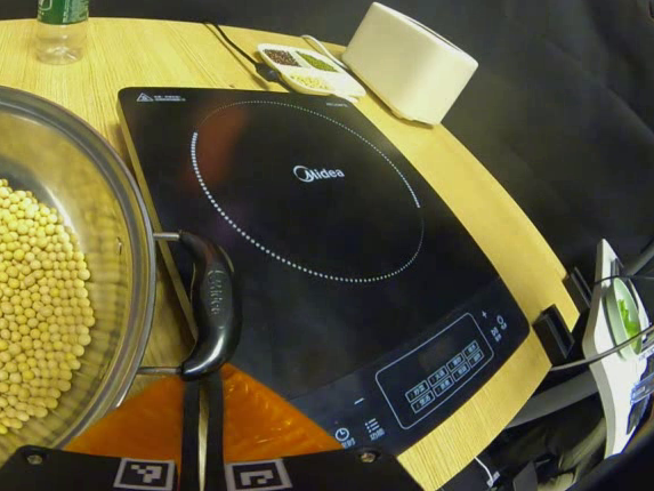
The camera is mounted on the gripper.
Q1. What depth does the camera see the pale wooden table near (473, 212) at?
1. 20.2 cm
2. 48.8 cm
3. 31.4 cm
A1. 2

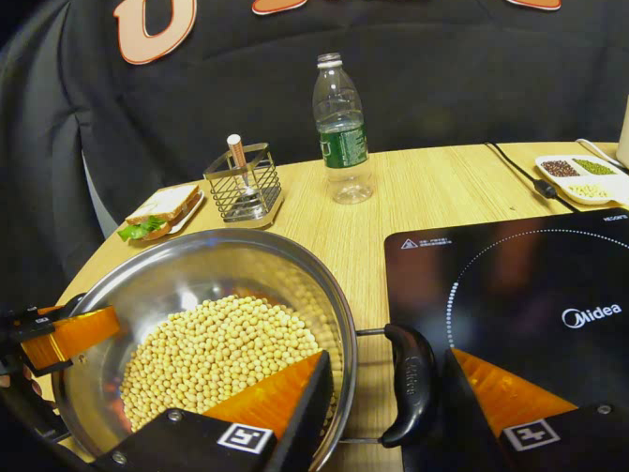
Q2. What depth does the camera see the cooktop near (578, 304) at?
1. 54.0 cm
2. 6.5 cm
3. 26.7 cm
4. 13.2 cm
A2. 4

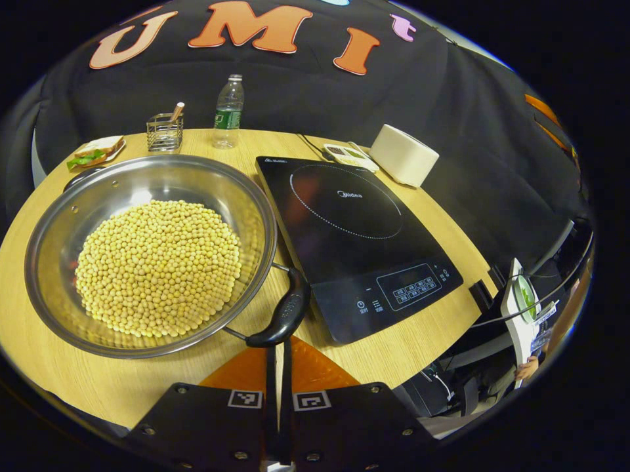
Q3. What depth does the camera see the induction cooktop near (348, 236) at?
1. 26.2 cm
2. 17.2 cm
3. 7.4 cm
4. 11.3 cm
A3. 1

